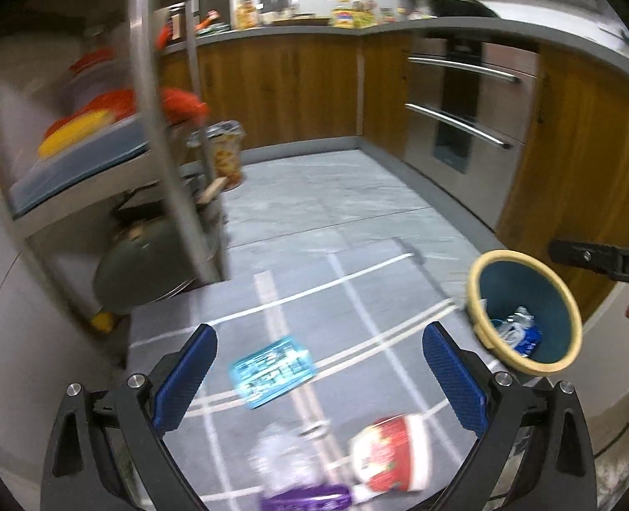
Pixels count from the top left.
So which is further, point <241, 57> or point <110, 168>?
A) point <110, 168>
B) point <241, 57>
B) point <241, 57>
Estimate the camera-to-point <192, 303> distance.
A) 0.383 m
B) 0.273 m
A) 0.383 m
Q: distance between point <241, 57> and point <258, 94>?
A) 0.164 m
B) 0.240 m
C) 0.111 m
B) 0.240 m
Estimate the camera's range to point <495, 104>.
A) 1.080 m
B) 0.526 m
B) 0.526 m
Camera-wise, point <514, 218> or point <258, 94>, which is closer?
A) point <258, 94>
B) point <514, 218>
B) point <514, 218>
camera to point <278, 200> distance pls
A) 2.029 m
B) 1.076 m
B) 1.076 m
